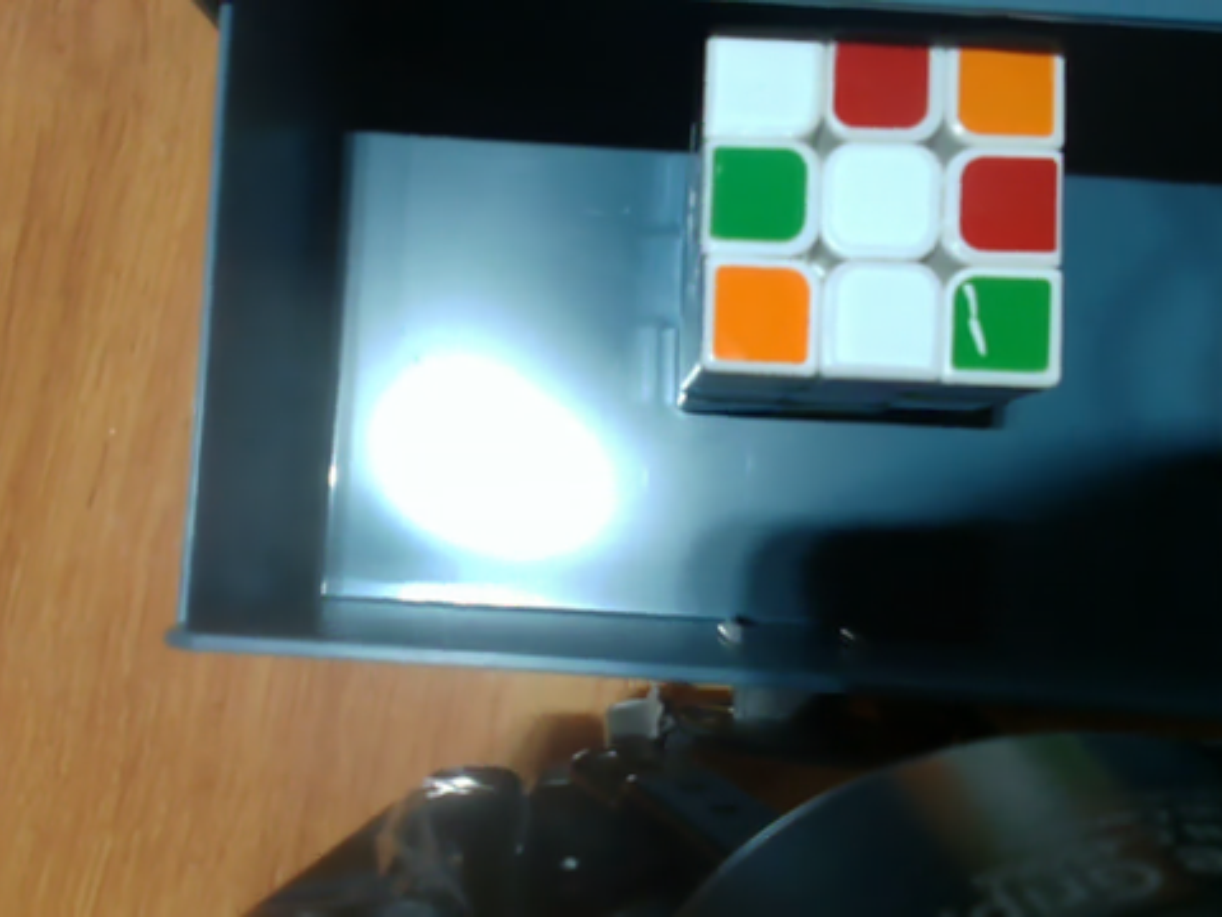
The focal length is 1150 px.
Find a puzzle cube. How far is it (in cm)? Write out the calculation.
Pixel: (882, 217)
Edges: (696, 220), (1062, 237)
Apparent size = sqrt((1062 - 696)^2 + (237 - 220)^2) = 366 px
Actual size: about 6.0 cm
Depth = focal length * actual size / apparent size = 1150 * 6.0 / 366 = 18.9 cm
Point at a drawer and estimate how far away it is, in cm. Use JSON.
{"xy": [273, 357], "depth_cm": 21.1}
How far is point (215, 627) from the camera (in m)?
0.18
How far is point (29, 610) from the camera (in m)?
0.24
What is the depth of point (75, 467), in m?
0.24
